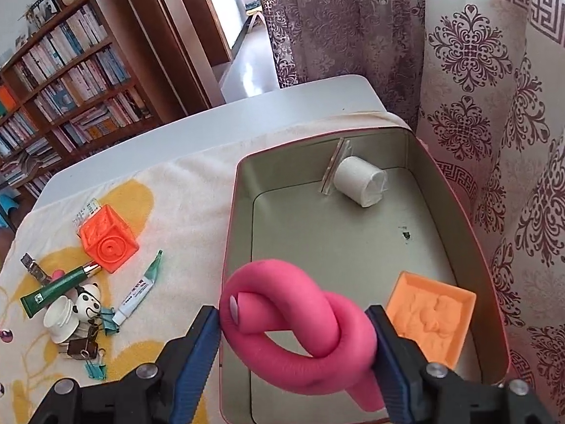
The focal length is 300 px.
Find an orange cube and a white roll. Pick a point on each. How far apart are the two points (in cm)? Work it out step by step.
Orange cube: pixel (108, 239), depth ≈ 30.1 cm
White roll: pixel (360, 180), depth ≈ 26.3 cm
Difference in the image plane ≈ 28.0 cm
Depth difference = 30.1 − 26.3 = 3.8 cm
Straight-line distance = √(difference in the image plane² + depth difference²) = √(28.0² + 3.8²) = 28.3 cm
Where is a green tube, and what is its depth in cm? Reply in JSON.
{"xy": [46, 294], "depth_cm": 27.5}
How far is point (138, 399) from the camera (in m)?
0.059
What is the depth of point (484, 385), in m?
0.065
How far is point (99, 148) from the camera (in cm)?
144.7
